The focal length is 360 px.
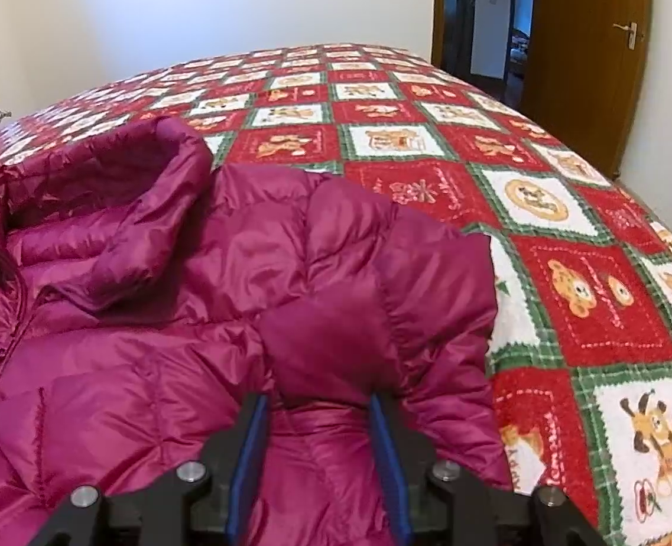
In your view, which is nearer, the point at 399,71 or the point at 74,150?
the point at 74,150

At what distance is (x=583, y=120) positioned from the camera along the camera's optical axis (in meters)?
1.659

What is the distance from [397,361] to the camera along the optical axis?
0.112 m

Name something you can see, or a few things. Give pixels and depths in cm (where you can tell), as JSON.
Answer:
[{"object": "bedspread", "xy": [619, 294], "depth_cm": 16.4}, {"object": "wooden door", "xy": [595, 28]}, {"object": "jacket", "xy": [116, 323], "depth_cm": 13.0}]

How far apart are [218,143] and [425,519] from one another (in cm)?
33.6

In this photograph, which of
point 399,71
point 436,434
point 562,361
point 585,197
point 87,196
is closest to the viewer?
point 436,434

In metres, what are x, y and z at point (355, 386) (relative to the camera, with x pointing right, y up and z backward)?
(0.007, -0.037, -0.115)

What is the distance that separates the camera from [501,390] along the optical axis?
12.2 cm

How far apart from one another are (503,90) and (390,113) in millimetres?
3870

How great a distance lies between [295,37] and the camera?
165.3 cm

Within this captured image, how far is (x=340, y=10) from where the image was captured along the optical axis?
1.580m

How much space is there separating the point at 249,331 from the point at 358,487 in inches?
2.54

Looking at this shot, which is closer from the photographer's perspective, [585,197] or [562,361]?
[562,361]

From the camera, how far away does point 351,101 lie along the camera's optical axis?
0.412m

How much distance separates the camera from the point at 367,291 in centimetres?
11.5

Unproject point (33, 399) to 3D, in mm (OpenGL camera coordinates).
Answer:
(-105, -41, -88)

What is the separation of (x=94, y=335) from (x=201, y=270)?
53mm

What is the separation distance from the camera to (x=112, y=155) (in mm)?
198
